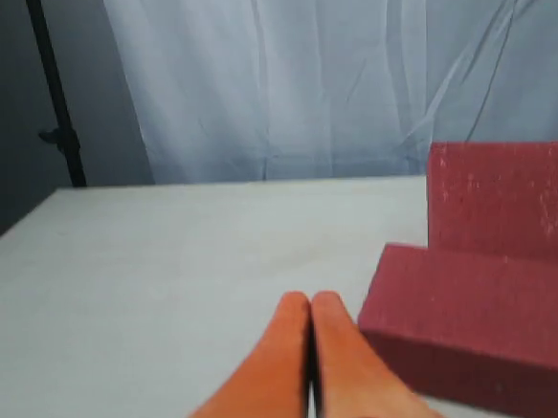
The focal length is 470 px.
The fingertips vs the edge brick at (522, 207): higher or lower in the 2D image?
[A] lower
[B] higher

[A]

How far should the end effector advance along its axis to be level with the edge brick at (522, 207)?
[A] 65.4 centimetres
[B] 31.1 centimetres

[B]

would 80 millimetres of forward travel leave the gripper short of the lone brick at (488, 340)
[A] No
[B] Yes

[B]

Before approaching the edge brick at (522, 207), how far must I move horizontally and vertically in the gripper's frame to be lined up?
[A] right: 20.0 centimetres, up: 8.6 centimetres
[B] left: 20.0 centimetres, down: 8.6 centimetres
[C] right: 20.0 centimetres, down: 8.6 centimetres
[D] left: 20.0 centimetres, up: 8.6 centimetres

[C]

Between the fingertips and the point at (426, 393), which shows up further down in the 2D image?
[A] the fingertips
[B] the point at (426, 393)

[B]

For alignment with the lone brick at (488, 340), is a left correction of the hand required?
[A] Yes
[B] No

[B]

